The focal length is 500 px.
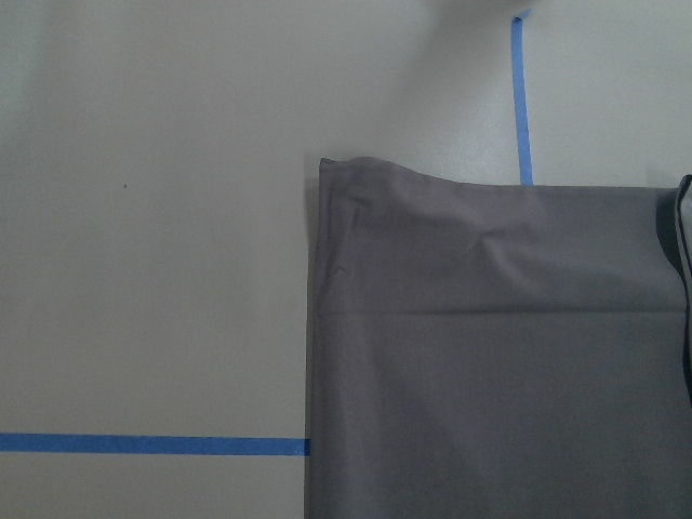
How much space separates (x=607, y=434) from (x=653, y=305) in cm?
10.4

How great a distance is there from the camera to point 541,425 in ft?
1.100

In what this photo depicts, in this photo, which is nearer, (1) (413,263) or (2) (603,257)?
(1) (413,263)

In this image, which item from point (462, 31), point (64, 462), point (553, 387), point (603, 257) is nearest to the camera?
point (64, 462)

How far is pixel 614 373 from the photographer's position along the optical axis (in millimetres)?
354

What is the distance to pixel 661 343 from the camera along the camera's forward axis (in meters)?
0.365

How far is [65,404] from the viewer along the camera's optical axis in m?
0.294

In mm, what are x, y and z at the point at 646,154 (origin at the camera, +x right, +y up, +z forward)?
(246, 89, 412)

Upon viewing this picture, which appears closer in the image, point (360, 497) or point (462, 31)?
point (360, 497)

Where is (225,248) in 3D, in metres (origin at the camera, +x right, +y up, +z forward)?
(-0.081, 0.010, 0.335)

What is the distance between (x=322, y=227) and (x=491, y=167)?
0.462ft

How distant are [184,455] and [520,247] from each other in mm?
267

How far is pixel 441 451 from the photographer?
320 millimetres

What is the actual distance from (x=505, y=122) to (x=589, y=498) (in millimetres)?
276

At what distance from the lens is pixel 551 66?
0.419 metres

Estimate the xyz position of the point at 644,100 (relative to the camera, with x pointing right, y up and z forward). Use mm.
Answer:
(254, 138, 427)

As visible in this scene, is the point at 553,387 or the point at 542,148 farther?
the point at 542,148

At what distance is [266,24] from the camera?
38.5 cm

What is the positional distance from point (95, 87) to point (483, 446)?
357mm

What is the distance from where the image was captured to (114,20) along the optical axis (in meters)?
0.364

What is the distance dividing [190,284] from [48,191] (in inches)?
4.35

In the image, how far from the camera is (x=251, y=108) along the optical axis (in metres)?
0.364

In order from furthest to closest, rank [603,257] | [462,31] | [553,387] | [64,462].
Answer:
[462,31]
[603,257]
[553,387]
[64,462]
